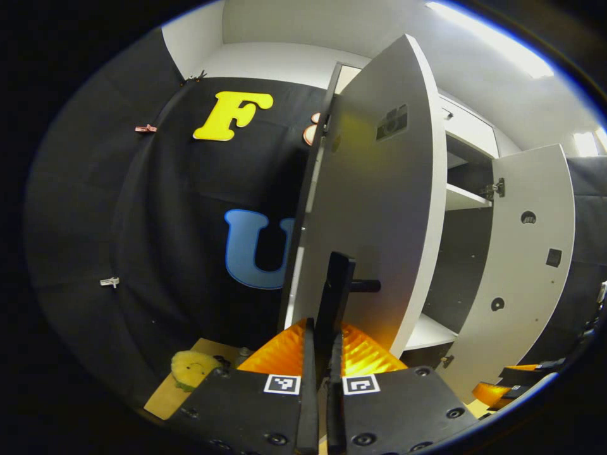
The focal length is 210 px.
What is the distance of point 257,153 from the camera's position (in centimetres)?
61.2

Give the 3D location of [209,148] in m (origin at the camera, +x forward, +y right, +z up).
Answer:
(0.588, -0.323, 0.301)

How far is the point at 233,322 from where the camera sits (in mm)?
596

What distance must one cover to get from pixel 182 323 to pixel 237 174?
0.639 m

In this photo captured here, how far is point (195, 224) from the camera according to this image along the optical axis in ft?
1.911

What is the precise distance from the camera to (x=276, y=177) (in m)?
0.620

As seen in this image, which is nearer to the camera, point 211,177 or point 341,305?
point 341,305

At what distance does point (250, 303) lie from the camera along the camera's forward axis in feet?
1.990

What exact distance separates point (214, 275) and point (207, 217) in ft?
0.689

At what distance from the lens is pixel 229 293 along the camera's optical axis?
0.596 m

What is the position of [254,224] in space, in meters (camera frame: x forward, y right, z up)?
(0.610, -0.151, 0.010)

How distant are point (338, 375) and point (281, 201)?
1.932 feet

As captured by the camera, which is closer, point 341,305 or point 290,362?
point 290,362

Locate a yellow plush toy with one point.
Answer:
[193, 368]

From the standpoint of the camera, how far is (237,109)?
1.971 ft

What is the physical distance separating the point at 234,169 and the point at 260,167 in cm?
8.3

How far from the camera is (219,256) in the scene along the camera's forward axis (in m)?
0.593

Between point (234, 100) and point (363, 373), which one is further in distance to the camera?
point (234, 100)
